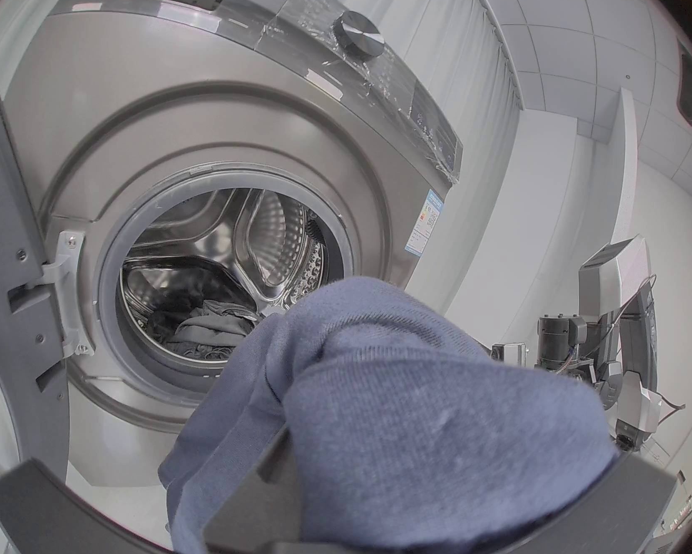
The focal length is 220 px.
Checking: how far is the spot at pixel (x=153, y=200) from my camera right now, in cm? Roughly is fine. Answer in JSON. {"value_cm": 13}
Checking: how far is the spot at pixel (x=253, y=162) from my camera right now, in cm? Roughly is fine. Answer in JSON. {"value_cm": 18}
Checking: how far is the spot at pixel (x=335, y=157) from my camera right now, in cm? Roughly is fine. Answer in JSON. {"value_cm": 22}
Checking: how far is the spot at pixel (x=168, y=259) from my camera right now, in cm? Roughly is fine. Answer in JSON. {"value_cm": 38}
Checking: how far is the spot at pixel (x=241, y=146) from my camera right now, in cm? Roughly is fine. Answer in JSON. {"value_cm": 16}
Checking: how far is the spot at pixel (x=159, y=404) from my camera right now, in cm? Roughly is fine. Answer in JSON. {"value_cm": 19}
